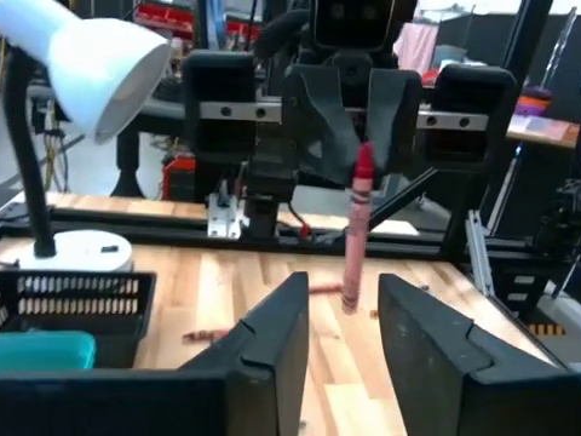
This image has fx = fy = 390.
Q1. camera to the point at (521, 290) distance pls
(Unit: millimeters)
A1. ~752 mm

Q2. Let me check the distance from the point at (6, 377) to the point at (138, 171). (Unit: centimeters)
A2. ~312.7 cm

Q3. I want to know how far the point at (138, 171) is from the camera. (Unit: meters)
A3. ~2.945 m

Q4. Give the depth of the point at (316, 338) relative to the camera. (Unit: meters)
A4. ~0.467 m

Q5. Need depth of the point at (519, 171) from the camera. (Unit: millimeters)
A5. ~2574 mm

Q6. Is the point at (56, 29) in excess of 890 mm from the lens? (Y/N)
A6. N

